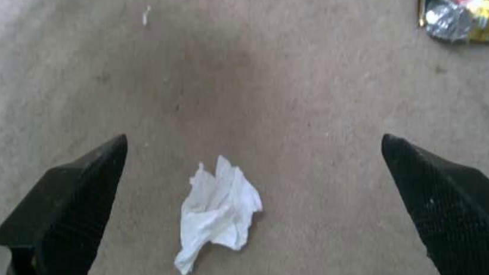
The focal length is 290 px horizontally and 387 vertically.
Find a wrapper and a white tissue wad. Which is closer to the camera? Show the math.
Wrapper: at (461, 8), depth ≈ 28.3 cm
White tissue wad: at (219, 208), depth ≈ 25.3 cm
Compare the depths: 25.3 < 28.3
Closer to the camera: white tissue wad
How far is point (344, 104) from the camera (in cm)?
28.1
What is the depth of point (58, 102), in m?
0.301
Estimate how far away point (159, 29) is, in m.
0.325
